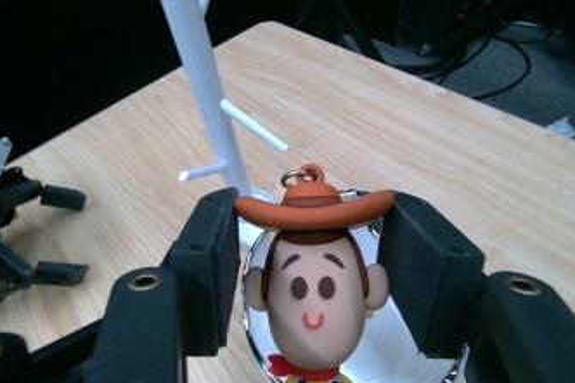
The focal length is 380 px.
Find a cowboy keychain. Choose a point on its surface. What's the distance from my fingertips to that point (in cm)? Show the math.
Where the fingertips would meet: at (309, 229), depth ≈ 11.2 cm
Cowboy keychain: at (314, 288), depth ≈ 9.1 cm
Ahead = object depth − fingertip depth = 9.1 − 11.2 = -2.1 cm
Right of the fingertips ≈ -0.1 cm
Down from the fingertips ≈ 1.3 cm
Distance = √(ahead² + right² + down²) = √((-2.1)² + (-0.1)² + 1.3²) = 2.5 cm
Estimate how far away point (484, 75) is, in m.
1.42
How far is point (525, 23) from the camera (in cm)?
156.8
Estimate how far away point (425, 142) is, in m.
0.39
